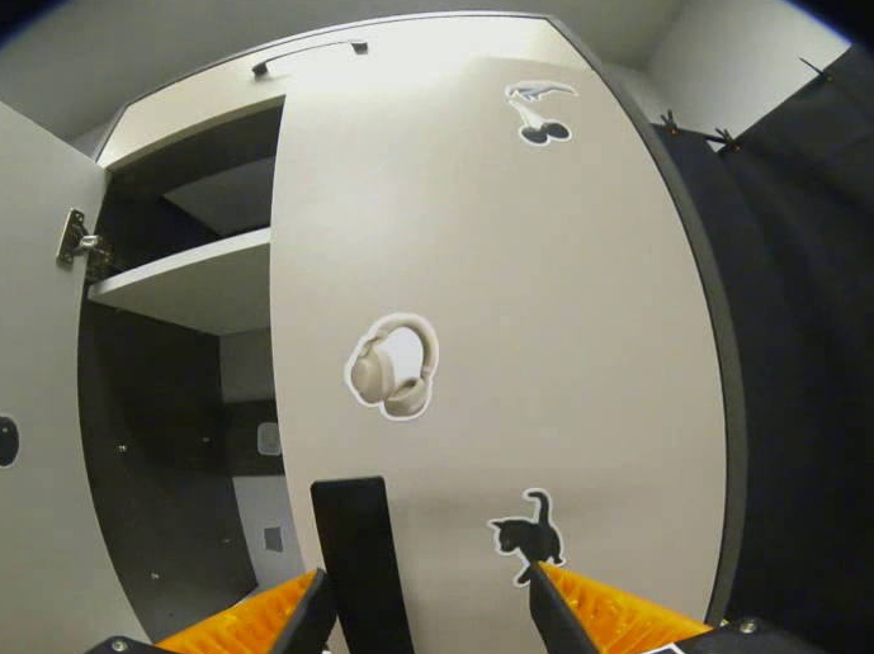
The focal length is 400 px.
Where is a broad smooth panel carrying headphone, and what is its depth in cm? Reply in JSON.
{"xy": [371, 374], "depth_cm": 19.5}
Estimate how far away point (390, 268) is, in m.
0.20
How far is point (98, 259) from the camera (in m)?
0.29
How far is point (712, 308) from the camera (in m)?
0.19
